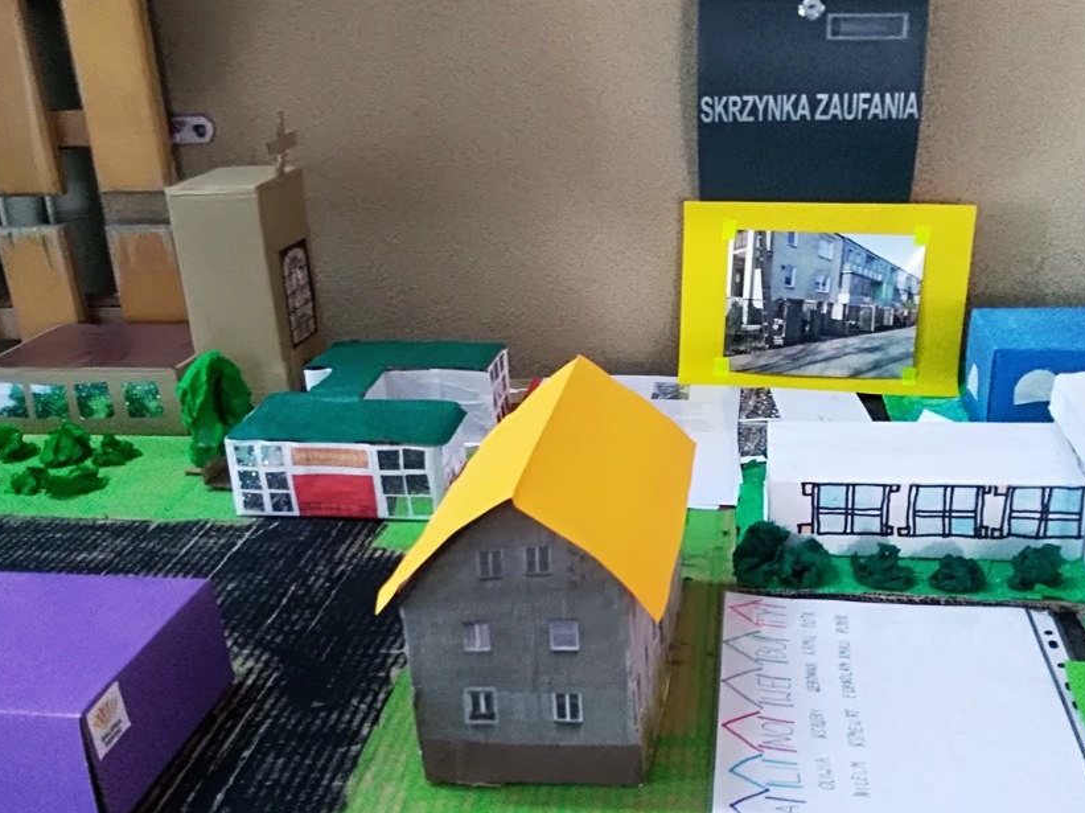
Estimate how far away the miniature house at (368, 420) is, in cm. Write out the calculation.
Opposite edges: (233, 428), (494, 426)
Physical size ≈ 27.5 cm
Apparent size = √((494 − 233)² + (428 − 426)²) = 261 px
Focal length ≈ 1020 px
Depth = focal length × physical size ÷ apparent size = 1020 × 27.5 ÷ 261 = 107.5 cm
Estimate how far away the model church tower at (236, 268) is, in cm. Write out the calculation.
Opposite edges: (225, 166), (264, 397)
Physical size ≈ 28.0 cm
Apparent size = √((264 − 225)² + (397 − 166)²) = 234 px
Depth = focal length × physical size ÷ apparent size = 1020 × 28.0 ÷ 234 = 122.1 cm
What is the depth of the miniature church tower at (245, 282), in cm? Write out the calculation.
Opposite edges: (228, 166), (262, 400)
Physical size ≈ 28.3 cm
Apparent size = √((262 − 228)² + (400 − 166)²) = 236 px
Depth = focal length × physical size ÷ apparent size = 1020 × 28.3 ÷ 236 = 122.3 cm
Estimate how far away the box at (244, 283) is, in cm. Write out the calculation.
Opposite edges: (222, 167), (261, 400)
Physical size ≈ 28.3 cm
Apparent size = √((261 − 222)² + (400 − 167)²) = 236 px
Depth = focal length × physical size ÷ apparent size = 1020 × 28.3 ÷ 236 = 122.3 cm
